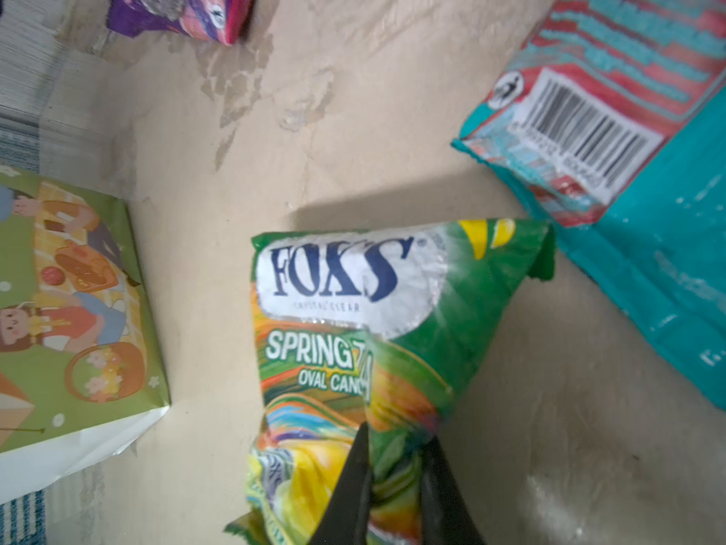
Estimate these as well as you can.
Query: In the camera image, which way does the gripper travel when it goes straight from the barcode over to the green packet at (376, 309): left or right?
Result: left
Query: Moving the barcode only sideways to close the gap with the green packet at (376, 309), does it go right or left?
Result: left
Query: If the photo is rotated 90 degrees clockwise, which ends up farther right: the green packet at (376, 309) or the barcode?
Result: the barcode
Query: If you spun the picture half a turn, which of the barcode or the green packet at (376, 309) would sit lower in the frame?
Result: the barcode
